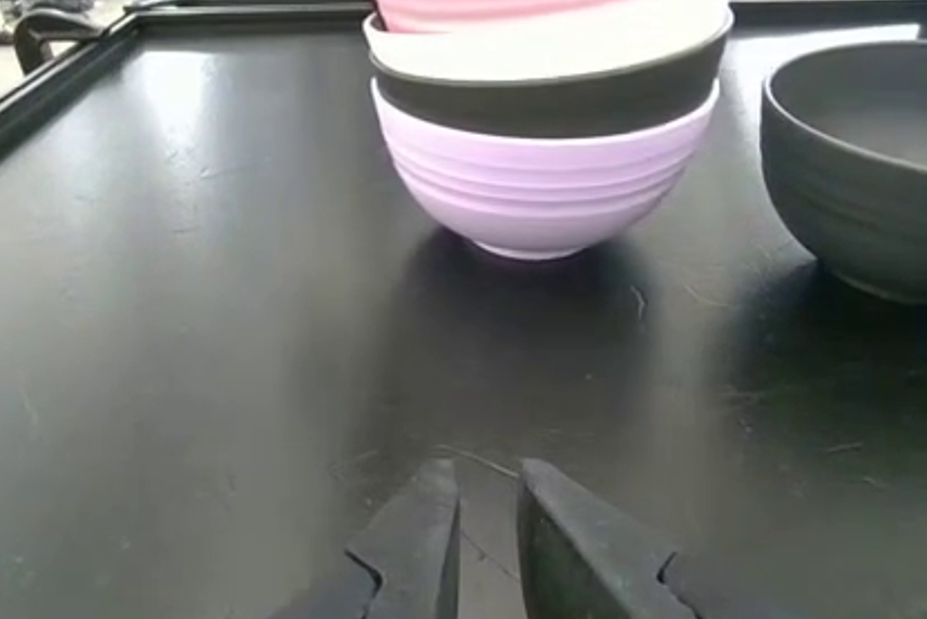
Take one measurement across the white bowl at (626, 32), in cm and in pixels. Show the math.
Real size ≈ 12.5 cm
Edges: (380, 60), (727, 7)
Size in the image = √((727 - 380)² + (60 - 7)²) = 351 px
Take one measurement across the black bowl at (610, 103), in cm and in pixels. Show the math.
Real size ≈ 11.7 cm
Edges: (400, 108), (717, 68)
Size in the image = √((717 - 400)² + (108 - 68)²) = 320 px
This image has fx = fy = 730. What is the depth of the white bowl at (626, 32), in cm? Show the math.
Distance = focal length · real size / size in the image = 730 · 12.5 / 351 = 26.0 cm
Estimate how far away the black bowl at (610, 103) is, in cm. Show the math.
Distance = focal length · real size / size in the image = 730 · 11.7 / 320 = 26.7 cm
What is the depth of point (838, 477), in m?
0.240
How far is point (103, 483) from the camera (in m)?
0.256
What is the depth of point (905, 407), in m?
0.264
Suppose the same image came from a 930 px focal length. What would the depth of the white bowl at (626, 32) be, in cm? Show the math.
Distance = focal length · real size / size in the image = 930 · 12.5 / 351 = 33.1 cm
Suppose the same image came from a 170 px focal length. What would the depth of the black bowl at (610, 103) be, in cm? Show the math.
Distance = focal length · real size / size in the image = 170 · 11.7 / 320 = 6.2 cm
